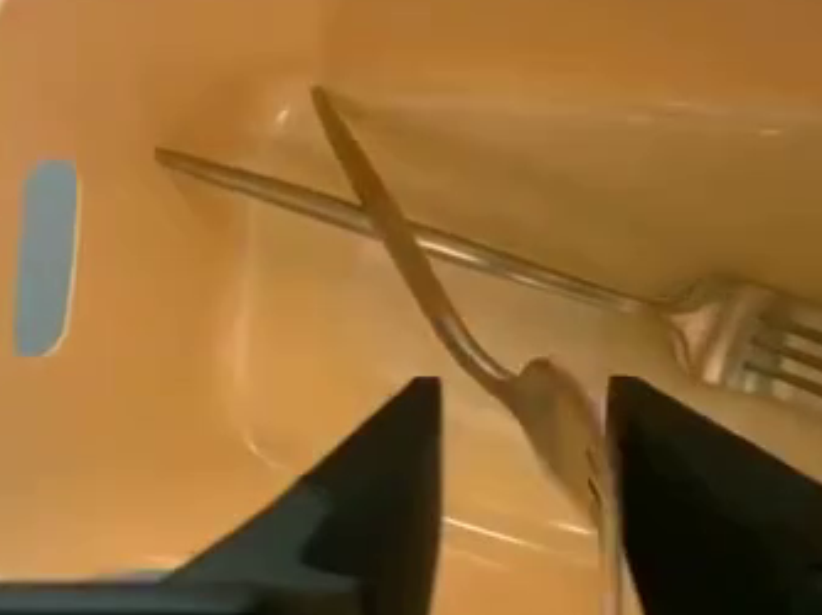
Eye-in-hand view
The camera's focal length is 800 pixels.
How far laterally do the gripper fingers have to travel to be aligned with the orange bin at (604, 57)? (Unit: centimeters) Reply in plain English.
The off-center distance of the orange bin at (604, 57) from the gripper centerline is 1.7 cm to the right.
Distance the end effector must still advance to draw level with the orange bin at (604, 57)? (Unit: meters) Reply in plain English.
Along where the gripper points, the separation between its tips and the orange bin at (604, 57) is 0.071 m.
